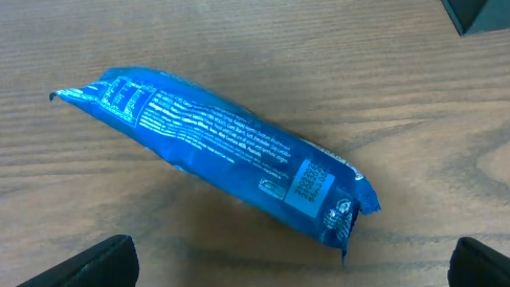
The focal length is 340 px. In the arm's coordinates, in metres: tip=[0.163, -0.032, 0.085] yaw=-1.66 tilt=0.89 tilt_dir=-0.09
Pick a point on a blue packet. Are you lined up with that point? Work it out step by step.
Blue packet: at (284, 175)
Going straight down, the gripper lands at: (287, 273)
Error right in the image: about -0.002 m
Error up in the image: about 0.042 m
Image right, in the arm's axes = (cos(yaw), sin(yaw)) = (cos(-1.66), sin(-1.66)) = (-0.089, -0.996)
Image up, in the arm's axes = (-sin(yaw), cos(yaw)) = (0.996, -0.089)
Move = error right * image right + error up * image up = -0.002 * (-0.089, -0.996) + 0.042 * (0.996, -0.089) = (0.042, -0.002) m
Target = tip + move = (0.163, -0.032) + (0.042, -0.002) = (0.205, -0.034) m
Length of the move = sqrt(0.042^2 + (-0.002)^2) = 0.042 m
Lined up (within 0.02 m)? 0.042 >= 0.02, so no
